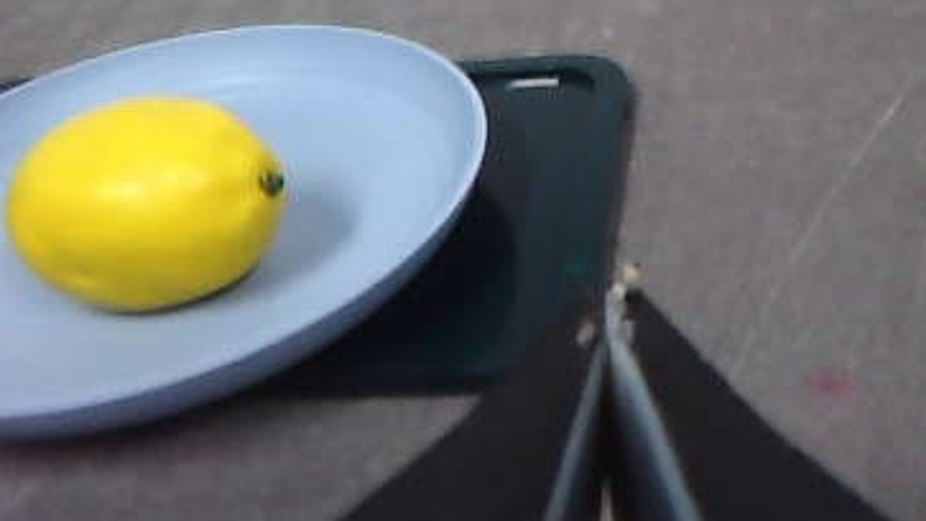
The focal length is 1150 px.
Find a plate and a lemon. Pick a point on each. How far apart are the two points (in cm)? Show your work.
Plate: pixel (368, 139), depth ≈ 38.8 cm
Lemon: pixel (144, 203), depth ≈ 30.6 cm
Gap in the image plane ≈ 4.4 cm
Depth gap = 38.8 − 30.6 = 8.2 cm
Straight-line distance = √(gap in the image plane² + depth gap²) = √(4.4² + 8.2²) = 9.3 cm
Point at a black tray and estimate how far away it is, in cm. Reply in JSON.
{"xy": [549, 177], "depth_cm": 37.2}
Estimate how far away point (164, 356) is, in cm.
31.4
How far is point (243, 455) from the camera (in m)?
0.292
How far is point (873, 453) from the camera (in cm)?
26.9
